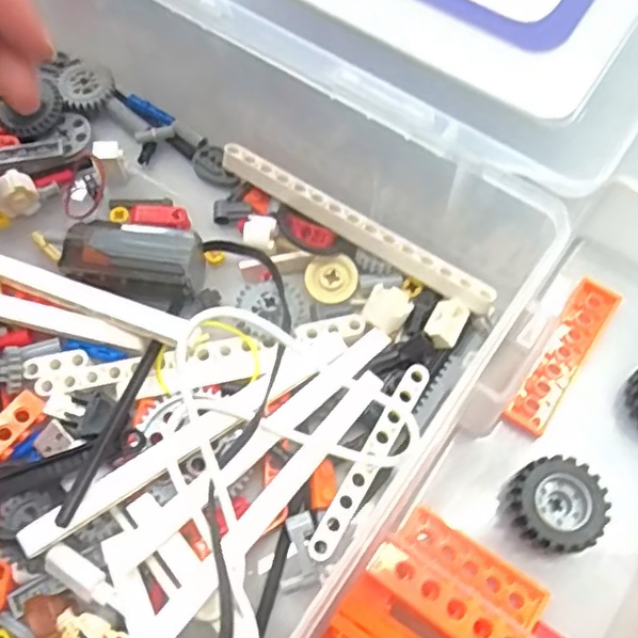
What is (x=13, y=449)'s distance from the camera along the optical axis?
0.219 m

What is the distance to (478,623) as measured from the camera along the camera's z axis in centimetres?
17.2

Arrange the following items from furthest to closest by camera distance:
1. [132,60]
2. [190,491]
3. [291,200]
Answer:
[132,60]
[291,200]
[190,491]

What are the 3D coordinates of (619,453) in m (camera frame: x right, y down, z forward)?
(0.106, 0.048, 0.229)

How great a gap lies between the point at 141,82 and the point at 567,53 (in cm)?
18.0

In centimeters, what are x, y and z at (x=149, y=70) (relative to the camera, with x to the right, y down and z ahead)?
(-7.6, -11.1, 29.1)

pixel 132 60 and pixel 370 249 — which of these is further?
pixel 132 60

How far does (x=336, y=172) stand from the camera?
0.252m

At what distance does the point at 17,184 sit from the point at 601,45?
0.214 m

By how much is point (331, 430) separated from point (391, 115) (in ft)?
0.339

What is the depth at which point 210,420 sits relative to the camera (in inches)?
8.31

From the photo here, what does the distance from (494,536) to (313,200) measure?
13.6 cm

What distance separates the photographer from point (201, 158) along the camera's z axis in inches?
10.75

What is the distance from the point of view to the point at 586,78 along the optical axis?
0.668 ft

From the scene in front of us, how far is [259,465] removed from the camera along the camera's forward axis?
21.9cm

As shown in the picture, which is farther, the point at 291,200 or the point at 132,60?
the point at 132,60

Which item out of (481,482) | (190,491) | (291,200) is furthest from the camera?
(291,200)

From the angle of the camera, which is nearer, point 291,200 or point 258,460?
point 258,460

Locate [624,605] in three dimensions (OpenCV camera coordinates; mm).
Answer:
(97, 91, 206)

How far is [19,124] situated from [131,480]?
0.161 meters

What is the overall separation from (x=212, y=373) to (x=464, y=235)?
0.104 meters

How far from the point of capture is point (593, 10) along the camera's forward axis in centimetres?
20.6

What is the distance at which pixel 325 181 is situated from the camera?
0.252 metres
